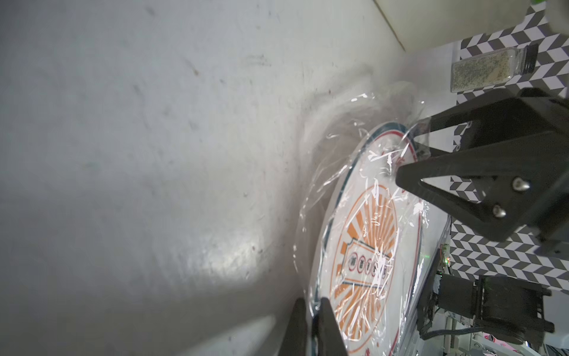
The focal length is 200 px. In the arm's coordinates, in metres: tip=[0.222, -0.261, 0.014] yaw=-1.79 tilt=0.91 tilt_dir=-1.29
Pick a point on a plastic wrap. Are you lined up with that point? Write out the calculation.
Plastic wrap: at (362, 249)
Where the gripper would land if lowered vertically: (287, 292)
Error right in the image ≈ 0.069 m
Error up in the image ≈ 0.002 m
Image right, in the arm's axes = (cos(yaw), sin(yaw)) = (cos(-1.79), sin(-1.79)) = (-0.217, -0.976)
Image up, in the arm's axes = (-sin(yaw), cos(yaw)) = (0.976, -0.217)
Move = error right × image right + error up × image up = 0.069 × (-0.217, -0.976) + 0.002 × (0.976, -0.217) = (-0.013, -0.068) m
Goal = tip + move = (0.222, -0.261) + (-0.013, -0.068) = (0.209, -0.329) m
Length of the move = √((-0.013)² + (-0.068)²) = 0.069 m
Lined up (within 0.02 m)? 0.069 ≥ 0.02, so no
